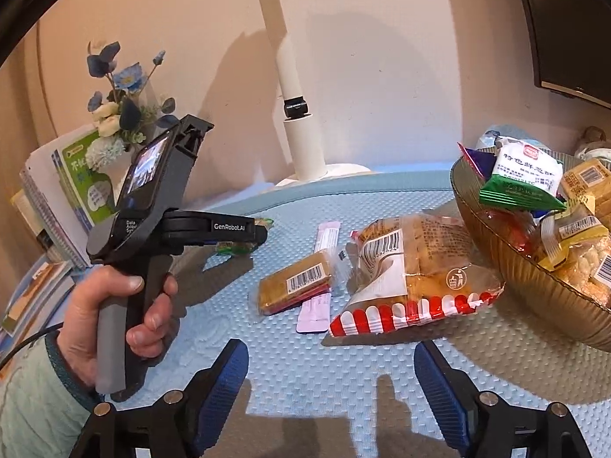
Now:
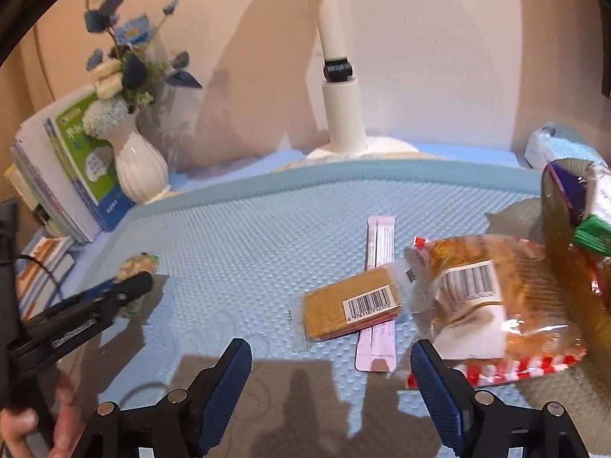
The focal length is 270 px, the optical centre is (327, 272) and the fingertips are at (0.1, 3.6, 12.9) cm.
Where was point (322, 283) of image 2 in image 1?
[274, 271]
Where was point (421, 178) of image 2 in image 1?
[367, 189]
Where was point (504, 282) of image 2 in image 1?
[410, 241]
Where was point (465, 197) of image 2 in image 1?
[407, 199]
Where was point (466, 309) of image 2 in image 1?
[377, 265]
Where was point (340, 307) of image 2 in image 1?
[284, 284]
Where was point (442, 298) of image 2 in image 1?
[362, 265]
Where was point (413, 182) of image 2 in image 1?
[360, 193]
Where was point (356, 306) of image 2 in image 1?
[296, 281]
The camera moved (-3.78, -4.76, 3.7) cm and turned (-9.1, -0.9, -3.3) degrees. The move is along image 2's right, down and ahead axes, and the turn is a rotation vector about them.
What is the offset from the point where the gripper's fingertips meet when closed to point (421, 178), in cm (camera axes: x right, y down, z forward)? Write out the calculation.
Match in image 1: (367, 189)
Lens distortion: too large to triangulate
Depth: about 25.7 cm
Right of the camera: about 9.9 cm
Down from the camera: about -9.8 cm
Offset = (right, down, depth) - fingertips = (9.9, -9.8, 25.7) - (0.1, 3.6, 12.9) = (9.8, -13.4, 12.8) cm
Between the fingers? no
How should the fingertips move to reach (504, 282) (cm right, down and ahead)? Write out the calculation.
Match in image 1: (410, 241)
Lens distortion: too large to triangulate
Depth: about 12.0 cm
Right of the camera: about 9.3 cm
Down from the camera: about 0.6 cm
Offset = (right, down, depth) - fingertips = (9.3, 0.6, 12.0) - (0.1, 3.6, 12.9) = (9.2, -3.0, -0.9) cm
Between the fingers? no
